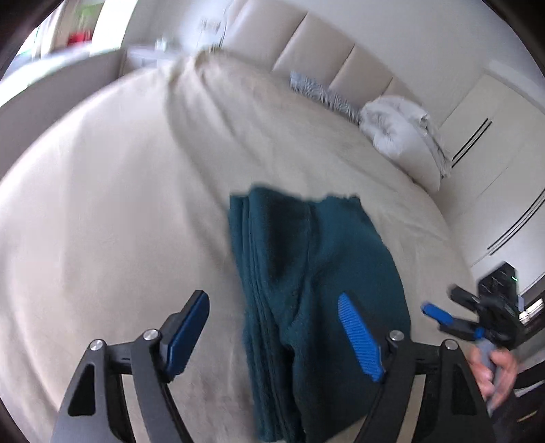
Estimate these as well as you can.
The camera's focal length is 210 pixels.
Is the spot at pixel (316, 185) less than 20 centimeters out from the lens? No.
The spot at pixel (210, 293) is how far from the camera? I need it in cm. About 15.6 centimeters.
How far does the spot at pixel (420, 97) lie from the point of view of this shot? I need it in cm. About 146.8 centimeters.
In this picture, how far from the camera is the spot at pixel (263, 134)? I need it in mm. About 407 millimeters.
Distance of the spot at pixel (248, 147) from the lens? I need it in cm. About 34.0 centimeters.
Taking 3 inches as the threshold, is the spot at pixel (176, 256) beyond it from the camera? Yes.
